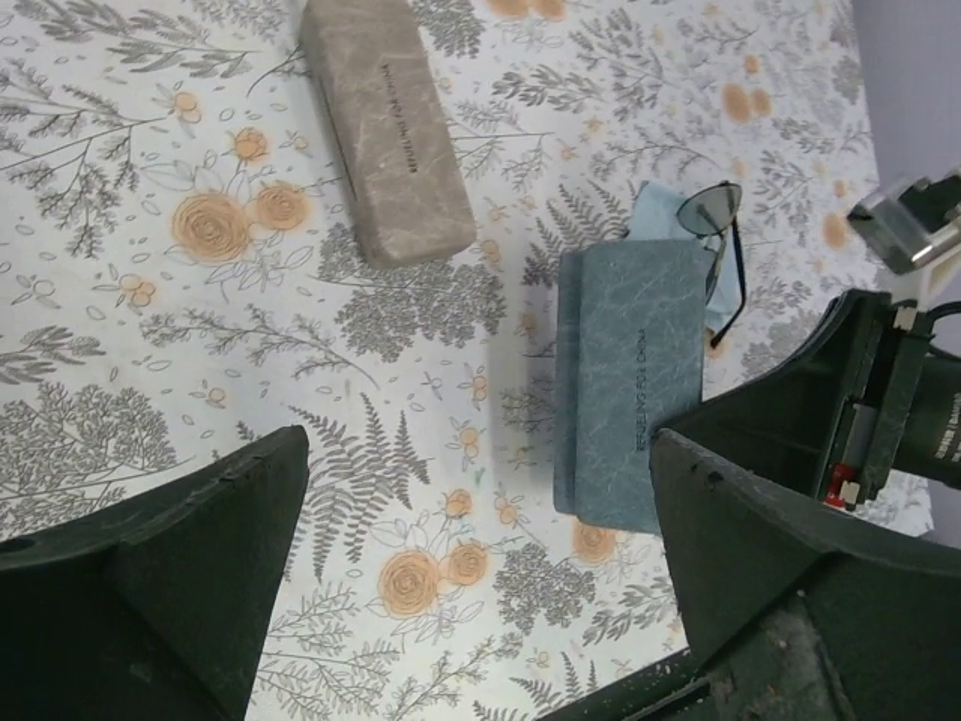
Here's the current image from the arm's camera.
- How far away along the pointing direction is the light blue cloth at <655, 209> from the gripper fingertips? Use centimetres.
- Approx. 34.0 centimetres
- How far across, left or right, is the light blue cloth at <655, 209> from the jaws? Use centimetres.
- 14.6 centimetres right
